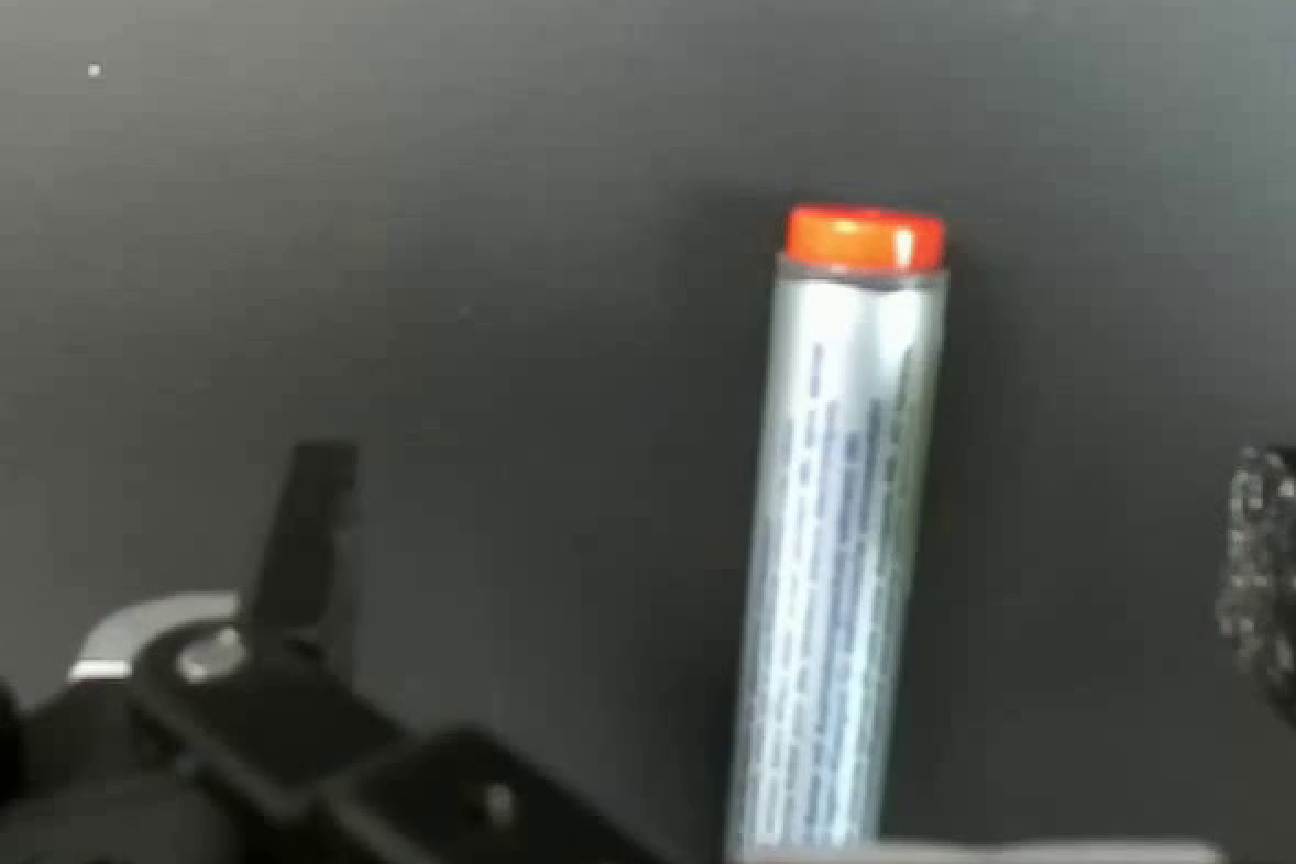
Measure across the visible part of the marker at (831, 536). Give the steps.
True size: about 1.8 cm
Edges: (754, 529), (918, 544)
Size in pixels = sqrt((918 - 754)^2 + (544 - 529)^2) = 165 px
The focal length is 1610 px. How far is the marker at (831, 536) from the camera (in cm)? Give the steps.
Depth = focal length * true size / size in pixels = 1610 * 1.8 / 165 = 17.6 cm
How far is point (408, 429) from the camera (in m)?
0.20
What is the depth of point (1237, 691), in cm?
20.0
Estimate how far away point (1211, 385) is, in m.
0.19
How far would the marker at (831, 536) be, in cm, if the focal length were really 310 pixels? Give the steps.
Depth = focal length * true size / size in pixels = 310 * 1.8 / 165 = 3.4 cm
